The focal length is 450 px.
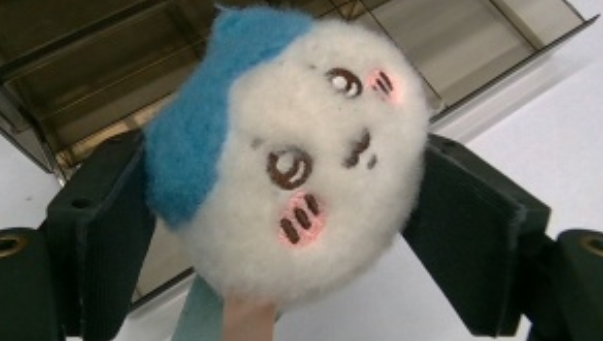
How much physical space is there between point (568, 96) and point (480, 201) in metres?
0.183

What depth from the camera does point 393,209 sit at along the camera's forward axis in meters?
0.079

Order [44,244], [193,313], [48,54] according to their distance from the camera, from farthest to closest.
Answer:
[48,54] > [193,313] > [44,244]

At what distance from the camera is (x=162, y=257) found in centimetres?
17.2

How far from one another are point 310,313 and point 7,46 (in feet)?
0.444

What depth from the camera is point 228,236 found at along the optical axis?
0.230 ft

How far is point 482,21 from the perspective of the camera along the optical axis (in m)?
0.233

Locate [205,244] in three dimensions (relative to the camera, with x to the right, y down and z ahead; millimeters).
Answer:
(-16, 12, 71)

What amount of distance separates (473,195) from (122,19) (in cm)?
10.6

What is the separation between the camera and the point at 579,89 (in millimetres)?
229

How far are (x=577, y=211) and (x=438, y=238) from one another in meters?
0.150

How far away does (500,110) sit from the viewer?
21.8 centimetres

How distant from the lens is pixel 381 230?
7.8 centimetres

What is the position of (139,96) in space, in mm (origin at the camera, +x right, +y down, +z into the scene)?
(-71, -33, 189)

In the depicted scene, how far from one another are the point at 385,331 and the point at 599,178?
0.396 feet

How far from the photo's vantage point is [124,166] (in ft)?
0.247

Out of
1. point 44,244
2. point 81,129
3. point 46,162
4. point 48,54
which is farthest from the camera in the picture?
point 81,129

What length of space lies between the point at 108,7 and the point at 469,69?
0.168 metres

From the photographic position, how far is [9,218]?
0.166m

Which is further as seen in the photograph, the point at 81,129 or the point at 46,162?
the point at 81,129

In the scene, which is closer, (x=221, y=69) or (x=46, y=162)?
(x=221, y=69)

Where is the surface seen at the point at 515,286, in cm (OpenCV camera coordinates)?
(3.4, 1.8, 7.6)

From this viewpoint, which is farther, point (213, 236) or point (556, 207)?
point (556, 207)
